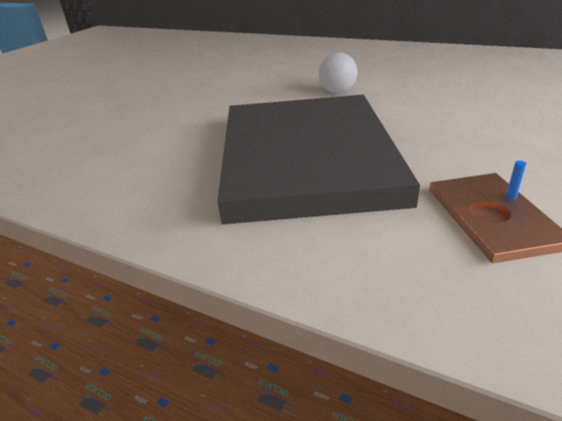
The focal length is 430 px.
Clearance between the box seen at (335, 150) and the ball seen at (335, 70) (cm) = 6.0
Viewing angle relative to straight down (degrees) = 55
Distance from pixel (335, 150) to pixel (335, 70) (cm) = 21.9
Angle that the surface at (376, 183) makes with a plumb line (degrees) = 88
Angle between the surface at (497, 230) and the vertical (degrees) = 90
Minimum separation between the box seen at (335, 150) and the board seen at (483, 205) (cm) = 2.0
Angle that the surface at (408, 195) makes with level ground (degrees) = 90
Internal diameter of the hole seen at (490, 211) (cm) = 3.2
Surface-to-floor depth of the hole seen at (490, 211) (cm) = 0.6
